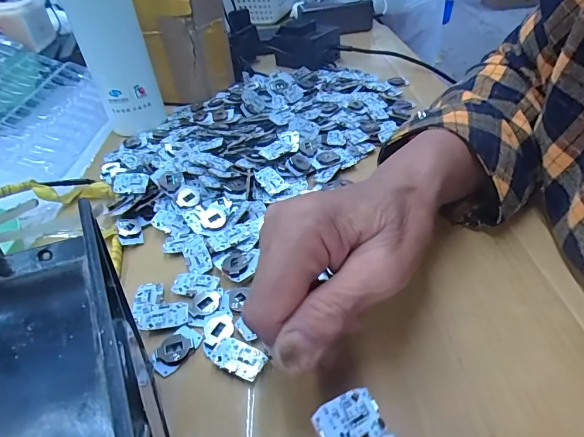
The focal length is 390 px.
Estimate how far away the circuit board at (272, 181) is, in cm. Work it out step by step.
Edge pixels: (261, 169), (279, 192)
Physical size ≈ 2.5 cm
Size in pixels = √((279 - 261)² + (192 - 169)²) = 29 px
Depth = focal length × physical size / size in pixels = 390 × 2.5 / 29 = 33.6 cm
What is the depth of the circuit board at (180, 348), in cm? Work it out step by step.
Edge pixels: (194, 329), (155, 371)
Physical size ≈ 3.4 cm
Size in pixels = √((194 - 155)² + (371 - 329)²) = 57 px
Depth = focal length × physical size / size in pixels = 390 × 3.4 / 57 = 23.3 cm
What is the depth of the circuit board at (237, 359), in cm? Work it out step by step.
Edge pixels: (214, 347), (262, 370)
Physical size ≈ 2.9 cm
Size in pixels = √((262 - 214)² + (370 - 347)²) = 53 px
Depth = focal length × physical size / size in pixels = 390 × 2.9 / 53 = 21.3 cm
